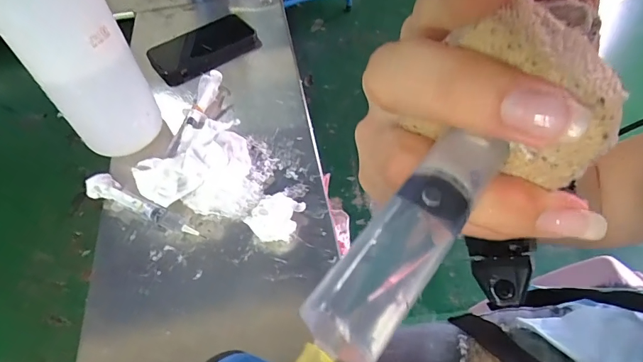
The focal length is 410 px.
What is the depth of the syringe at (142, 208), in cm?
42.3
